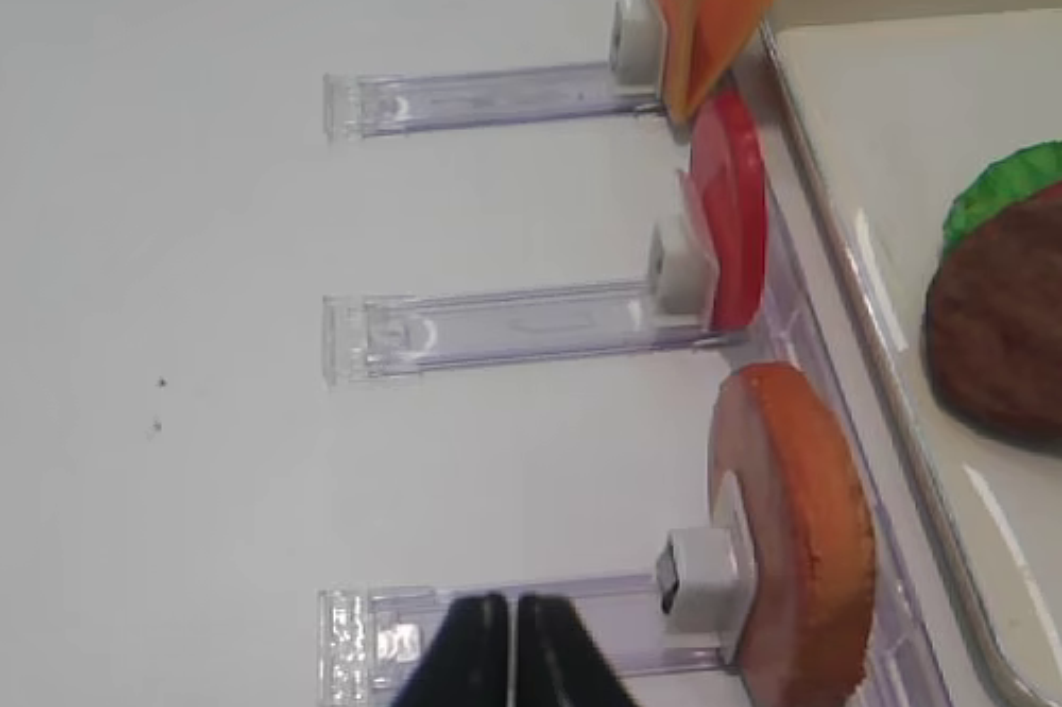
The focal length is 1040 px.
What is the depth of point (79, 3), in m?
0.507
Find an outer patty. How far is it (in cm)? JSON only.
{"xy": [1056, 304], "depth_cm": 32.4}
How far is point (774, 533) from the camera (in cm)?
25.3
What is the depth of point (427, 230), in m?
0.412
